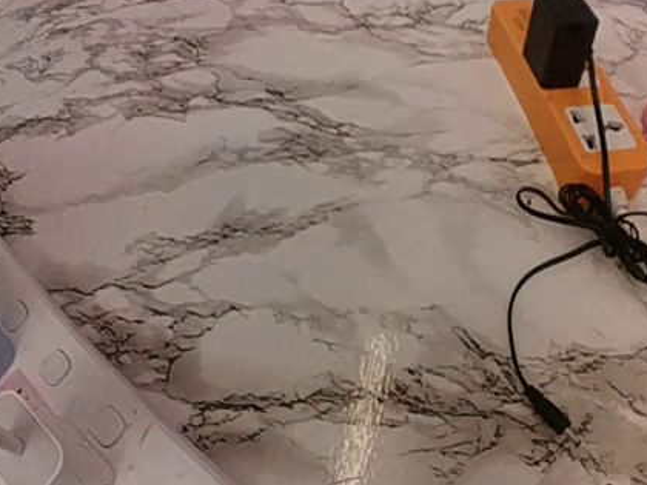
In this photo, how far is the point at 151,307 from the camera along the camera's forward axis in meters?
0.264

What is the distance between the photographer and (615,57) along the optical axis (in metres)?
0.336

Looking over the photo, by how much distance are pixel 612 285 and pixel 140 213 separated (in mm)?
262

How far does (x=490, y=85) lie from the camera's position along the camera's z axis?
325 mm

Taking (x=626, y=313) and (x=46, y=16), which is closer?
(x=626, y=313)

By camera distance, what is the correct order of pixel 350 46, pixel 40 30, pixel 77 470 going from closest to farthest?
pixel 77 470, pixel 350 46, pixel 40 30

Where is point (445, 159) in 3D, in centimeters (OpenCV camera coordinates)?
(6.9, -4.8, 29.5)

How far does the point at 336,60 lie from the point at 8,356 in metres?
0.272

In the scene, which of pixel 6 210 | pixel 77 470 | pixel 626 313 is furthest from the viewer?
pixel 6 210

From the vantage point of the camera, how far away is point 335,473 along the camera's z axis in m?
0.212

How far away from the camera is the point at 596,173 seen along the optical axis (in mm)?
245

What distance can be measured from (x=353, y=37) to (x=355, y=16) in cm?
2.9

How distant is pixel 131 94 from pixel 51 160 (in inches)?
2.92

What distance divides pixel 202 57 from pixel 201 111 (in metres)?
0.060

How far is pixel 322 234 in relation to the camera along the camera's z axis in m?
0.277

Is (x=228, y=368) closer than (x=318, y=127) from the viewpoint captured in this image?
Yes

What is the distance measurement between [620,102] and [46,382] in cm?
33.6

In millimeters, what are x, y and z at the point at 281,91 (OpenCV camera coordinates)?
(-28, -99, 338)

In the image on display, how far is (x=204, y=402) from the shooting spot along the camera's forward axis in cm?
23.5

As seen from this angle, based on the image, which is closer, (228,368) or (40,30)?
(228,368)

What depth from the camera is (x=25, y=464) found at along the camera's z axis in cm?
18.4

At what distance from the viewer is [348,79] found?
1.111ft

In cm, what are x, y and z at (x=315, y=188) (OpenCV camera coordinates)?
(-0.5, -3.0, 29.3)
